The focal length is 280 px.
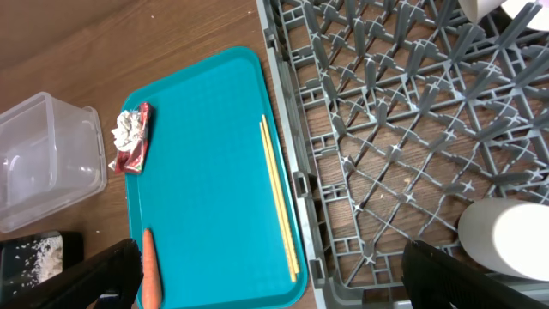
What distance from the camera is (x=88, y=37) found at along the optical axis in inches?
25.21

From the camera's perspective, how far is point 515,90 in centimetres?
32.3

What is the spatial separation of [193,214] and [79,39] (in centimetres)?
52.8

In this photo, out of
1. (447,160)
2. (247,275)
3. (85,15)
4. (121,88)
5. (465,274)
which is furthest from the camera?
(85,15)

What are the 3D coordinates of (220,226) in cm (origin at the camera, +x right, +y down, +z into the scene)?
(-8.3, 11.7, 44.5)

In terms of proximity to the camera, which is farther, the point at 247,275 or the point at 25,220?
the point at 25,220

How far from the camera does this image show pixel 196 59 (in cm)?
51.8

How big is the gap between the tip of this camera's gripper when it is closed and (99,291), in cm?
5.1

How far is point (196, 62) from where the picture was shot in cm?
51.8

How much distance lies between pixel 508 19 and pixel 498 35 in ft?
0.06

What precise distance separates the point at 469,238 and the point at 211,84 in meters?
0.43

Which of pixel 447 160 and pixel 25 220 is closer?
pixel 447 160

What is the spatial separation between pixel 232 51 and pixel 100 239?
1.413 feet

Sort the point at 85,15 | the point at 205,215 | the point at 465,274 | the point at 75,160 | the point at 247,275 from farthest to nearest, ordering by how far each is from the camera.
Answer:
the point at 85,15 → the point at 75,160 → the point at 205,215 → the point at 247,275 → the point at 465,274

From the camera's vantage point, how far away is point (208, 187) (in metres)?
0.46

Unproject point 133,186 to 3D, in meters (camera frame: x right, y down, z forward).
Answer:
(-0.256, 0.062, 0.512)

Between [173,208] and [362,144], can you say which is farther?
[173,208]

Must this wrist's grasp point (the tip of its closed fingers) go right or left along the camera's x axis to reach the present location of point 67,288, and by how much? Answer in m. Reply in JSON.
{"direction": "left", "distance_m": 0.046}

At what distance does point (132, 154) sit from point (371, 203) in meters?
0.41

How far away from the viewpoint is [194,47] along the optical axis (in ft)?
1.72

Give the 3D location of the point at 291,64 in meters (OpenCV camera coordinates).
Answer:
(0.029, -0.134, 0.424)

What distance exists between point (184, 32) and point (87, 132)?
0.900 feet

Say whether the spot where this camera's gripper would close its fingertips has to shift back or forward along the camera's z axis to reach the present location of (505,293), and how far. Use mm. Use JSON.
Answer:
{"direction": "back", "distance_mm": 35}

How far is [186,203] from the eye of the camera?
47.2 cm

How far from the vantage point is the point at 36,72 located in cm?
69.2

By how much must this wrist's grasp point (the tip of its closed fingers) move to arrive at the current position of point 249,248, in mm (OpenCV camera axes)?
(-34, 110, 327)

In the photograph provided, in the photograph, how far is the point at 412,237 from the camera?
341mm
